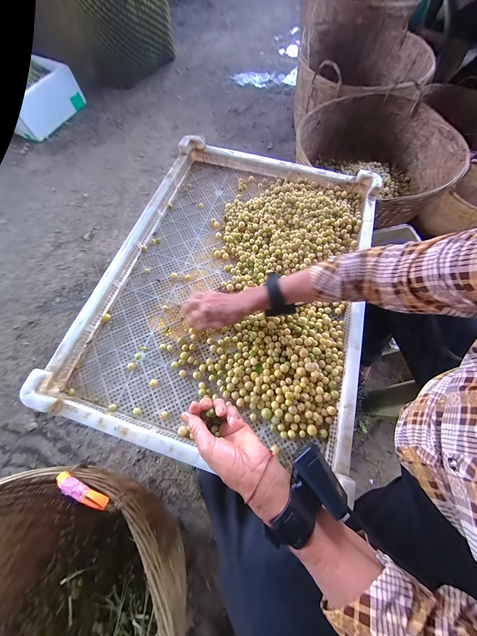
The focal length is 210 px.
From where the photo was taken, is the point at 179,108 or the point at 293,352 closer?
the point at 293,352

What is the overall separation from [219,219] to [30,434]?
0.991m

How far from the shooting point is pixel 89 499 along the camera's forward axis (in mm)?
353

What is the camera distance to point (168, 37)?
149.3cm

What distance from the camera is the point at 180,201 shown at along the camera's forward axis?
64.2 centimetres

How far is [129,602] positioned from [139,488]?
8.78 inches

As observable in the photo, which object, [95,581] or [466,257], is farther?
[95,581]

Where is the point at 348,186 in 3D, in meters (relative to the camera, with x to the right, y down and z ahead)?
(0.340, -0.408, 0.662)

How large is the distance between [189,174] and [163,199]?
0.532 feet

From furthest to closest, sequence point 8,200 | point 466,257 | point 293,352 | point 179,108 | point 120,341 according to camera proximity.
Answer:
1. point 179,108
2. point 8,200
3. point 120,341
4. point 293,352
5. point 466,257

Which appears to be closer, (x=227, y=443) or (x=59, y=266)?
(x=227, y=443)

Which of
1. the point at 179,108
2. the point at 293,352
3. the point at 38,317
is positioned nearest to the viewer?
the point at 293,352

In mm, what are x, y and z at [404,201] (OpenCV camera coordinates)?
(559, -391, 717)

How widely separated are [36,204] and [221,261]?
1.211 m

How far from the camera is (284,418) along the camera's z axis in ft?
1.324

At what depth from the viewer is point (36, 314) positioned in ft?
2.968

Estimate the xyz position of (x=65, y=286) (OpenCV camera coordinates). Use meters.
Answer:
(-0.763, -0.138, 0.942)

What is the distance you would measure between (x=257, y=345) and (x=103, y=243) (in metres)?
0.992

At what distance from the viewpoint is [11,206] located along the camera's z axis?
110.7 centimetres

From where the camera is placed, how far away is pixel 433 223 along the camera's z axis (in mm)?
1023

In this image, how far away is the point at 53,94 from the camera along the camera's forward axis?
1.282 m

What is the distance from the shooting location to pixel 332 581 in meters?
0.210

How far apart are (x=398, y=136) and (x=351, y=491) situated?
155.1 cm
